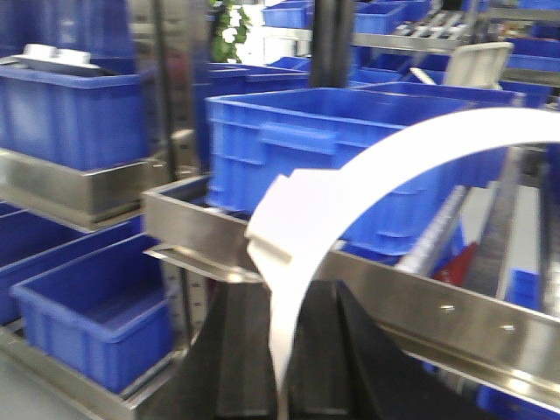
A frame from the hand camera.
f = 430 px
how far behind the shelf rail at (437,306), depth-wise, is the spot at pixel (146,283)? 89.4 centimeters.
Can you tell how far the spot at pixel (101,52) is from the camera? 101.3 centimeters.
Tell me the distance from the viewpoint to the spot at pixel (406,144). 10.7 centimeters.
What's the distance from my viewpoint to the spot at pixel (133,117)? 82.2 centimeters.
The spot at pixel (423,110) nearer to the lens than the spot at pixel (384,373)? No.
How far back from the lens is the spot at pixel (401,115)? 87.7 centimeters.
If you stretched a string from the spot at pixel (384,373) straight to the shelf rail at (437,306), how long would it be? 45.2 centimeters.
